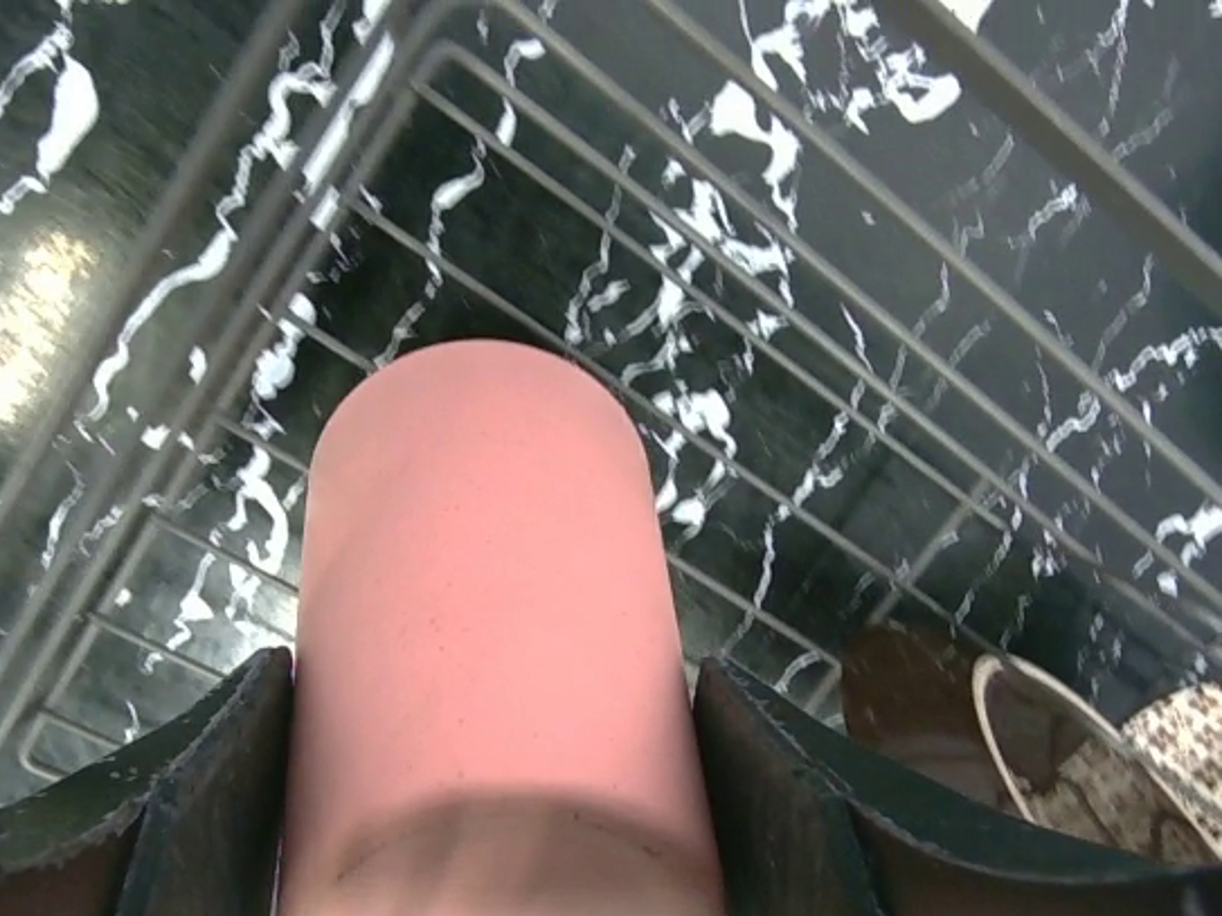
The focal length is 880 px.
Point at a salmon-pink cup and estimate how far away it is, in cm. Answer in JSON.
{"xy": [498, 899], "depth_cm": 11.3}
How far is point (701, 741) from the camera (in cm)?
13.3
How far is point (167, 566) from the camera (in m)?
0.24
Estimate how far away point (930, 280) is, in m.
0.26
